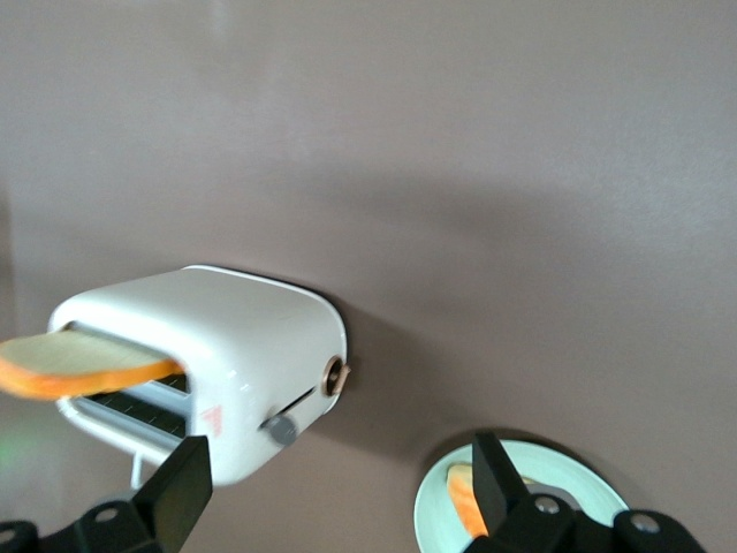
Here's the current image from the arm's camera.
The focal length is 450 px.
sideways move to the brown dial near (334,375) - Left 2.8 centimetres
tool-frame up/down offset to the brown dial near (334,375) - Down 7.1 centimetres
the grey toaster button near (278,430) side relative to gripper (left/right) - Left
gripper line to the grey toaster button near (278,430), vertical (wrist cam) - Down 7.8 centimetres
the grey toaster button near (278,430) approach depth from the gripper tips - 15.6 centimetres
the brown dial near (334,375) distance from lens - 41.7 centimetres
